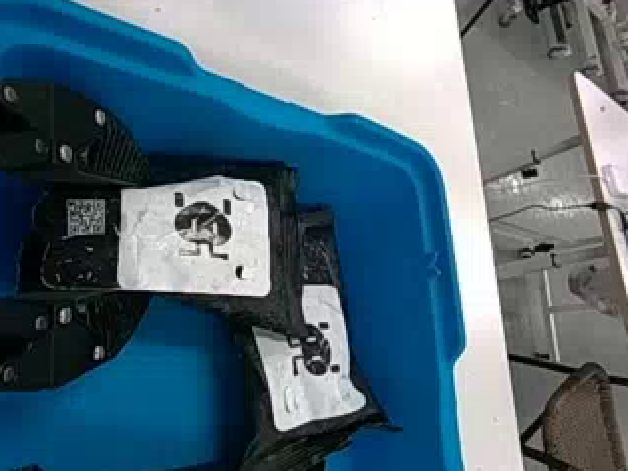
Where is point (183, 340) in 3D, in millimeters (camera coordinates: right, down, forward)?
(-69, 56, 224)

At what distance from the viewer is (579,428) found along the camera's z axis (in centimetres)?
117.5

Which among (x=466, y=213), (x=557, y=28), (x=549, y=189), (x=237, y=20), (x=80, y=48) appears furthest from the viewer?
(x=557, y=28)

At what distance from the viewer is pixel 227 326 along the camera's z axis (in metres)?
0.241

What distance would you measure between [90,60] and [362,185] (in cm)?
16.6

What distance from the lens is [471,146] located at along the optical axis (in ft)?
1.496

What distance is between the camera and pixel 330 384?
208 millimetres

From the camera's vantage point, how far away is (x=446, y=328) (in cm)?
23.9

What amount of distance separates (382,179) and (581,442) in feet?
4.131

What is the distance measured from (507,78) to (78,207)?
2.786 meters

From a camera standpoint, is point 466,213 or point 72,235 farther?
point 466,213

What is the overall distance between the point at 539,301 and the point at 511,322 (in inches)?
11.06

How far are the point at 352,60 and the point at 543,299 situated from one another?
1.955 m

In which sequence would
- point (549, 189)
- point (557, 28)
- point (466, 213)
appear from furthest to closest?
point (557, 28) > point (549, 189) > point (466, 213)

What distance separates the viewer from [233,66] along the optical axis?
0.287 metres

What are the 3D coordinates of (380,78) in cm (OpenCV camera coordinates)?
(5.8, -14.0, 38.6)

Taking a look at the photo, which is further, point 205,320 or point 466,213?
point 466,213

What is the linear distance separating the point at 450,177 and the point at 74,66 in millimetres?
341

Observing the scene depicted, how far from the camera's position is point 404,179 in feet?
0.859

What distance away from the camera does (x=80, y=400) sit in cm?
18.5

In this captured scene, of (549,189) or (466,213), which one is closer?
(466,213)

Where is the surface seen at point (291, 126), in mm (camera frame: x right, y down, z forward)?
(-12, -53, 210)

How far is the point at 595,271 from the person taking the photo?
1.224 m
